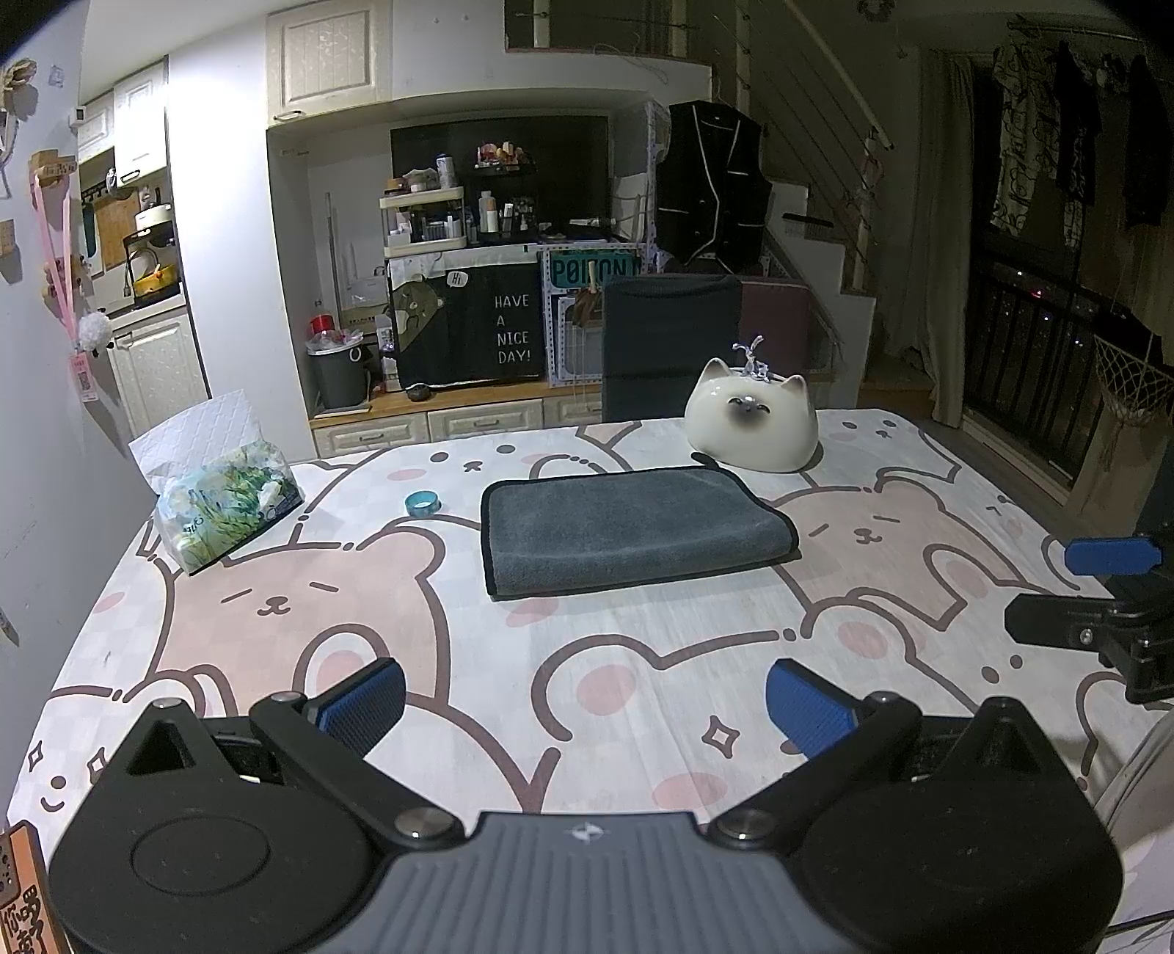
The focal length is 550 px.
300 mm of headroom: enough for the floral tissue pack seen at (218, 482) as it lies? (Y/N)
Y

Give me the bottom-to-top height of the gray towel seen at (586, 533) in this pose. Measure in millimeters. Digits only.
30

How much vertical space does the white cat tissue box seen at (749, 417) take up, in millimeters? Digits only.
106

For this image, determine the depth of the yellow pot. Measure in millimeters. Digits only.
1564

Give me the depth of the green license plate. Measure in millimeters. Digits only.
1983

